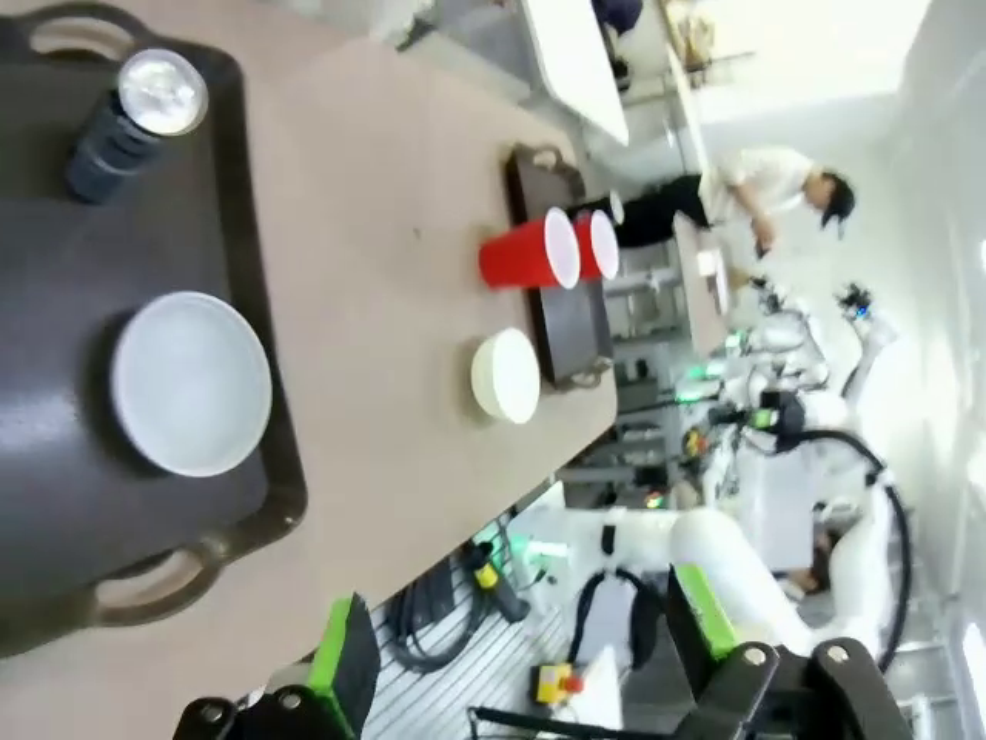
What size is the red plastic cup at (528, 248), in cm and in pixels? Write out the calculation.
Actual span ≈ 13.5 cm
Opposite edges: (481, 248), (578, 248)
Span in pixels = 578 − 481 = 97 px
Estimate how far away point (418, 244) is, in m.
0.628
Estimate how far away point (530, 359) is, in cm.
76.8
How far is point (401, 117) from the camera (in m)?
0.606
